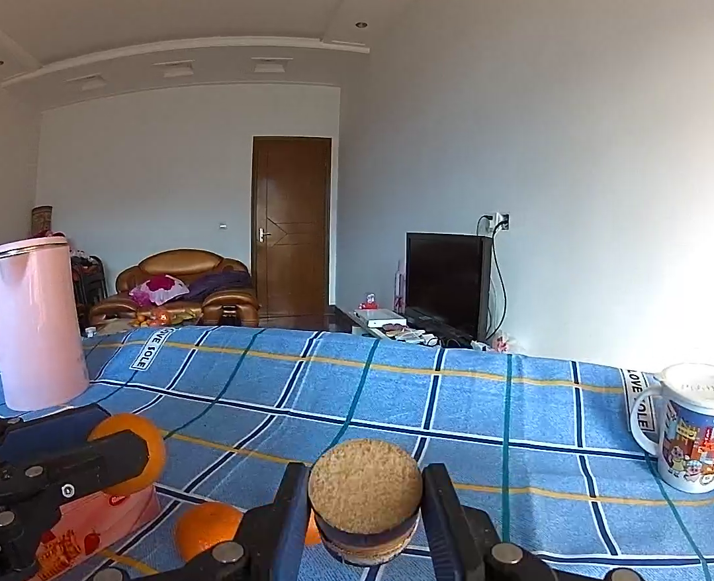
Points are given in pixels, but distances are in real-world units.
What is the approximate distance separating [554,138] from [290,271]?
352.9 centimetres

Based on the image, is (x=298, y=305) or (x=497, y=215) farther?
(x=298, y=305)

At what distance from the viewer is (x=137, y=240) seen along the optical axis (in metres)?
3.895

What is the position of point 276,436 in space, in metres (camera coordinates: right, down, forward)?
(-0.076, 0.136, 0.360)

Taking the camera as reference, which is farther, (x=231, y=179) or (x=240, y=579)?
(x=231, y=179)

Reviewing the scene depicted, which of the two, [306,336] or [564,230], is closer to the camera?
[306,336]

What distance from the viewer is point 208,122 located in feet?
13.135

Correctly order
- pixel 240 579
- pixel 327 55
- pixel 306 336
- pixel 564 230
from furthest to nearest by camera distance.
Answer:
1. pixel 327 55
2. pixel 564 230
3. pixel 306 336
4. pixel 240 579

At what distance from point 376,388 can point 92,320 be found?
3460 mm

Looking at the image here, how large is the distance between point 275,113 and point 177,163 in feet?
3.915

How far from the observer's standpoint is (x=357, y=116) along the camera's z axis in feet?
12.474

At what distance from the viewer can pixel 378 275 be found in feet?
10.810

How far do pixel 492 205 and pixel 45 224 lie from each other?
14.363 feet

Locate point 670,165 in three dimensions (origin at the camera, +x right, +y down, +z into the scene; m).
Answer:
(0.880, -0.414, 0.875)

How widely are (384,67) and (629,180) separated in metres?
2.606

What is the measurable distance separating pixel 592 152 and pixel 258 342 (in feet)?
4.190

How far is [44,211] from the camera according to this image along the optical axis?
347.6cm

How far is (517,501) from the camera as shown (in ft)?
0.832

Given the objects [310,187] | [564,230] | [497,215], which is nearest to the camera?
[564,230]

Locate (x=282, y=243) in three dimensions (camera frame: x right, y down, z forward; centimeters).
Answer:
(-81.8, -53.7, 448.2)

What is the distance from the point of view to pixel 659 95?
2.844 ft

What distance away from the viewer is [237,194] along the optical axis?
421.5 cm

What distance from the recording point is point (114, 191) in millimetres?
3759
